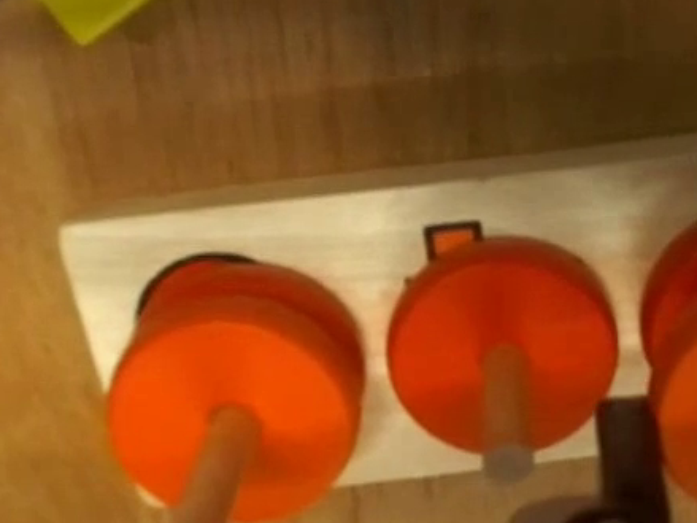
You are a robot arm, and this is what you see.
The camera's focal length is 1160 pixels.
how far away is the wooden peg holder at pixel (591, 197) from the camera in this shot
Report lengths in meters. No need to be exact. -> about 0.18 meters
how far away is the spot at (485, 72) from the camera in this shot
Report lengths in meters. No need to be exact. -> about 0.19 meters
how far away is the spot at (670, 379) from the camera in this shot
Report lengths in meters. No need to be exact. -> about 0.15 meters
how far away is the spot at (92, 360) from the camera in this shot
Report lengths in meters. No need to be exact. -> about 0.21 meters
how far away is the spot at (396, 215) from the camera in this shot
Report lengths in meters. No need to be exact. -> about 0.18 meters
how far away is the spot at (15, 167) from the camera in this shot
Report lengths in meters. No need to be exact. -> about 0.20 meters
